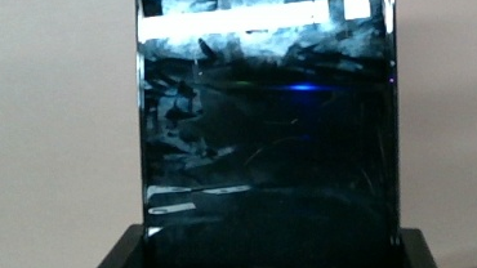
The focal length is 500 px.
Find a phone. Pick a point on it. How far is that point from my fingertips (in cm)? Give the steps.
Where the fingertips would meet: pixel (279, 247), depth ≈ 16.4 cm
Phone: pixel (267, 95), depth ≈ 15.0 cm
Ahead = object depth - fingertip depth = 15.0 - 16.4 = -1.4 cm
Right of the fingertips ≈ -0.3 cm
Down from the fingertips ≈ -5.1 cm
Straight-line distance = √(ahead² + right² + down²) = √((-1.4)² + (-0.3)² + (-5.1)²) = 5.3 cm
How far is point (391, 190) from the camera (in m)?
0.149
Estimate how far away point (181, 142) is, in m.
0.150
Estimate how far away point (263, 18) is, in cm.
15.0
